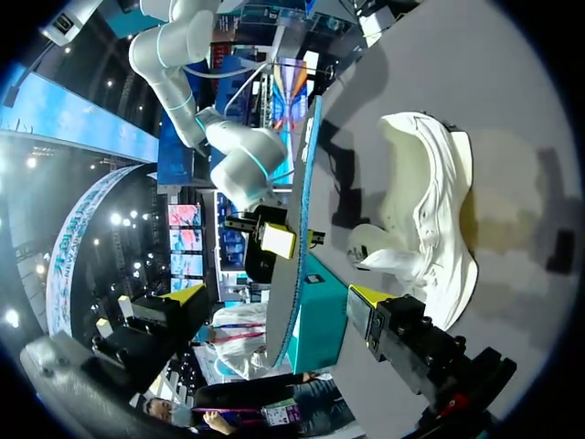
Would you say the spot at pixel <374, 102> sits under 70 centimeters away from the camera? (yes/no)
Yes.
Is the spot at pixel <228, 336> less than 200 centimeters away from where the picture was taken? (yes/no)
Yes.
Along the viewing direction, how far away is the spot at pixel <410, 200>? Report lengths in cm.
Depth: 20.8 centimeters.
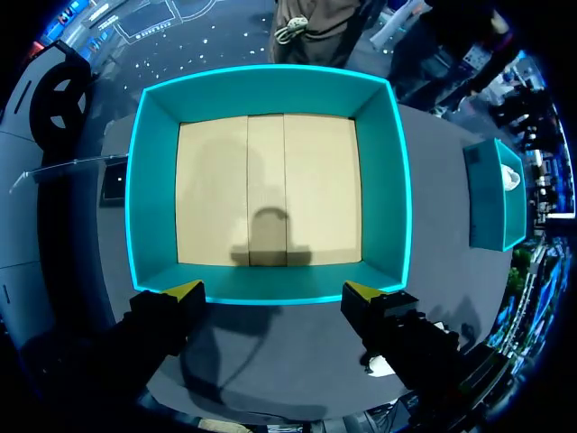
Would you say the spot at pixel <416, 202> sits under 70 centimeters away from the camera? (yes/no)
Yes.
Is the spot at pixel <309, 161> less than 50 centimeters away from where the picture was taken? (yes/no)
Yes.
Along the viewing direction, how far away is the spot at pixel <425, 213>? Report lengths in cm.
Depth: 34.9 centimeters.
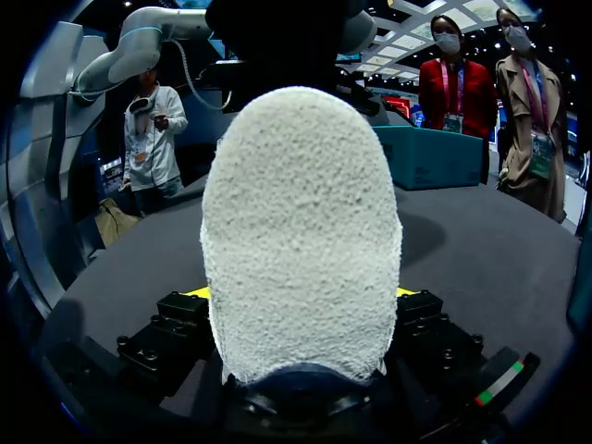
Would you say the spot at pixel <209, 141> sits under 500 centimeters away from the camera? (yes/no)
Yes.
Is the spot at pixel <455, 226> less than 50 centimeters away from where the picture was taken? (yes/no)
Yes.
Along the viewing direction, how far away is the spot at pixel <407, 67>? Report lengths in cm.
Depth: 429.2 centimeters.
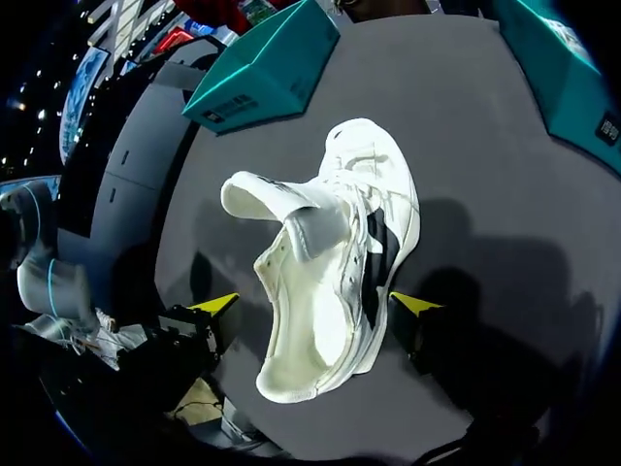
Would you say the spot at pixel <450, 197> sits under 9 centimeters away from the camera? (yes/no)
No.
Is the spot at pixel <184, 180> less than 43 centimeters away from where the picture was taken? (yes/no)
No.
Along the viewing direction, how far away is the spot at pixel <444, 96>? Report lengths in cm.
Depth: 20.2 centimeters.
